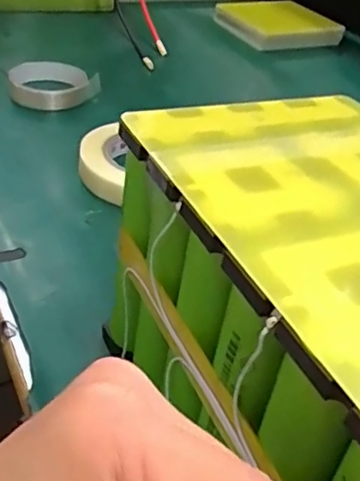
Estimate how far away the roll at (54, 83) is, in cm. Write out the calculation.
Opposite edges: (8, 86), (100, 86)
Physical size ≈ 10.2 cm
Size in pixels = 100 - 8 = 92 px
Focal length ≈ 600 px
Depth = focal length * physical size / size in pixels = 600 * 10.2 / 92 = 66.5 cm
